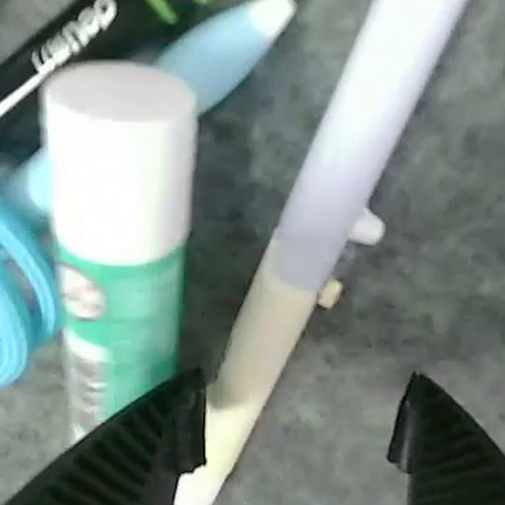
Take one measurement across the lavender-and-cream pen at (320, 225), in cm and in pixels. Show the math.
True span ~ 1.5 cm
Edge pixels: (283, 210), (363, 244)
Apparent span = sqrt((363 - 283)**2 + (244 - 210)**2) = 87 px
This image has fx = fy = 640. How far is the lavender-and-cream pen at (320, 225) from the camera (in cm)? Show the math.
Depth = focal length * true span / apparent span = 640 * 1.5 / 87 = 11.0 cm
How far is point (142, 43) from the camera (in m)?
0.099
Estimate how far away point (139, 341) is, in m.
0.103
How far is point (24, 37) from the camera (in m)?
0.104
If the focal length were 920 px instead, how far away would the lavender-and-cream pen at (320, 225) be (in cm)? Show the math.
Depth = focal length * true span / apparent span = 920 * 1.5 / 87 = 15.9 cm
